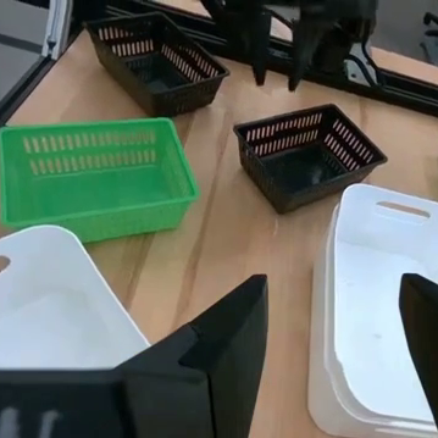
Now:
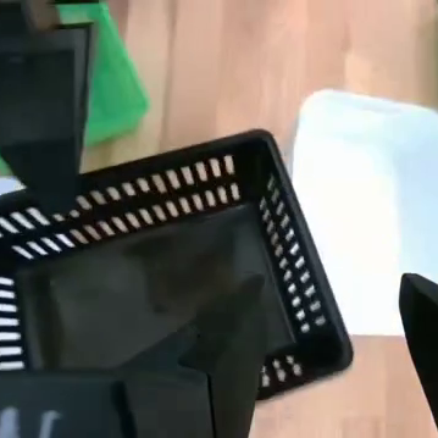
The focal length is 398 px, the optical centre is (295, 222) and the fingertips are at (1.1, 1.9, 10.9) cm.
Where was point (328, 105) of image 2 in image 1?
[364, 199]
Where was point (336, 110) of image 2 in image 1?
[370, 206]
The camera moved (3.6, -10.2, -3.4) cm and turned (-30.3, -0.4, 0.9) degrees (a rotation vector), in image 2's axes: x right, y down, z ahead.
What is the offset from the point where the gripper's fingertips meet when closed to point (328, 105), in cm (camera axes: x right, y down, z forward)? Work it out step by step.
Match in image 1: (364, 199)
Lens distortion: small
With the camera's turn undone = (364, 199) rotated by (30.3, 0.4, -0.9) degrees = (379, -44)
Shift in y = -44 - 105 = -149 px
Pixels from centre = -44 - 222 = -266 px
Depth = (focal length * move down - pixels from centre * move ahead) / shift = (398 * (-10.2) - (-266) * (-3.4)) / (-149) = (-4059.6 - 904.4) / (-149) = -4964 / (-149) = 33.3 cm
Right of the camera = (x - centre x) * depth / focal length = (328 - 295) * 33.3 / 398 = 2.8 cm
Down from the camera = (y - centre y) * depth / focal length = (105 - 222) * 33.3 / 398 = -9.8 cm
From the fingertips = (right, down, depth) - fingertips = (2.8, -9.8, 33.3) - (1.1, 1.9, 10.9) = (1.7, -11.7, 22.4) cm
Between the fingers? no
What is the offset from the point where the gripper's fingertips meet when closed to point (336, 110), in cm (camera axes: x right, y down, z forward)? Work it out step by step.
Match in image 1: (370, 206)
Lens distortion: small
With the camera's turn undone = (370, 206) rotated by (30.3, 0.4, -0.9) degrees = (385, -34)
Shift in y = -34 - 110 = -144 px
Pixels from centre = -34 - 222 = -256 px
Depth = (focal length * move down - pixels from centre * move ahead) / shift = (398 * (-10.2) - (-256) * (-3.4)) / (-144) = (-4059.6 - 870.4) / (-144) = -4930 / (-144) = 34.2 cm
Right of the camera = (x - centre x) * depth / focal length = (336 - 295) * 34.2 / 398 = 3.5 cm
Down from the camera = (y - centre y) * depth / focal length = (110 - 222) * 34.2 / 398 = -9.6 cm
From the fingertips = (right, down, depth) - fingertips = (3.5, -9.6, 34.2) - (1.1, 1.9, 10.9) = (2.4, -11.5, 23.3) cm
Between the fingers? no
